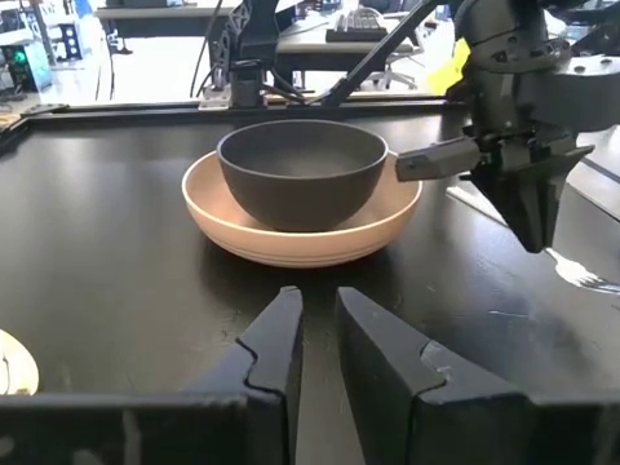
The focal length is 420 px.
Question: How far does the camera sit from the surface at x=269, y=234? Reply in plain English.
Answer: The surface at x=269, y=234 lies at roughly 11.9 inches from the camera.

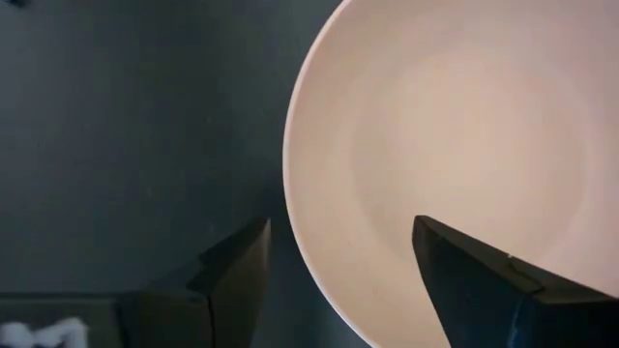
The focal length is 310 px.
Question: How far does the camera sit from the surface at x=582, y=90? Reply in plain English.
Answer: The surface at x=582, y=90 lies at roughly 7.3 inches from the camera.

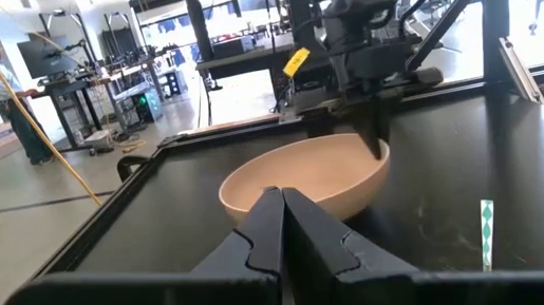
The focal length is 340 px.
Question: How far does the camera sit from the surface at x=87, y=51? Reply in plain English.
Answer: The surface at x=87, y=51 lies at roughly 185.8 inches from the camera.

